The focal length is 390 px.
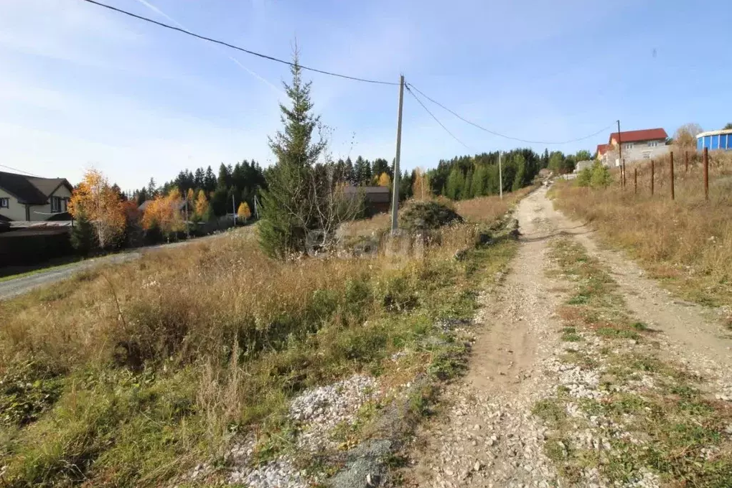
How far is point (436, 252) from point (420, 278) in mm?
3126

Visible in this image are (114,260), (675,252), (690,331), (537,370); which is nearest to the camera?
(537,370)

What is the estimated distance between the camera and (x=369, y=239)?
14.9 m

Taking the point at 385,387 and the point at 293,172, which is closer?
the point at 385,387

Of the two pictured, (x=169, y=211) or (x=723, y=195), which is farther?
(x=169, y=211)

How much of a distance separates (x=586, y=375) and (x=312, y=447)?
284 centimetres

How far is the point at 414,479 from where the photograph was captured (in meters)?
2.73

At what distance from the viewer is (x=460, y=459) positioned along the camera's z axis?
114 inches

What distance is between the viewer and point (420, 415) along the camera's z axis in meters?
3.47

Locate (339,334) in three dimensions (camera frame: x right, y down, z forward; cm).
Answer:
(-37, 130, 558)

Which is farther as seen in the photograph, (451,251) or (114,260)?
(114,260)

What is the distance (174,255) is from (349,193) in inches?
420

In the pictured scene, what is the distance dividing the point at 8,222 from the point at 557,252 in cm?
4515

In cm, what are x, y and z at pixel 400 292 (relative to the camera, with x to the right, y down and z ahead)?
(68, 94, 759)

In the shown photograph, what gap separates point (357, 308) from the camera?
267 inches

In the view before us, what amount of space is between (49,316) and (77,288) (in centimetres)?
936

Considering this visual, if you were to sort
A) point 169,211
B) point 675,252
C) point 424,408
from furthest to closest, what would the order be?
point 169,211, point 675,252, point 424,408

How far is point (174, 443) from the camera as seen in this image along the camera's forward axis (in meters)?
3.48

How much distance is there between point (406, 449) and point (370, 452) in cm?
28

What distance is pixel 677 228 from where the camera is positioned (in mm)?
10084

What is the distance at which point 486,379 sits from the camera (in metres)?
4.11

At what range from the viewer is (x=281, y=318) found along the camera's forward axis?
20.2 feet

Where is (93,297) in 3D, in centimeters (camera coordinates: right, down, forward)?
(-721, 141, 1032)
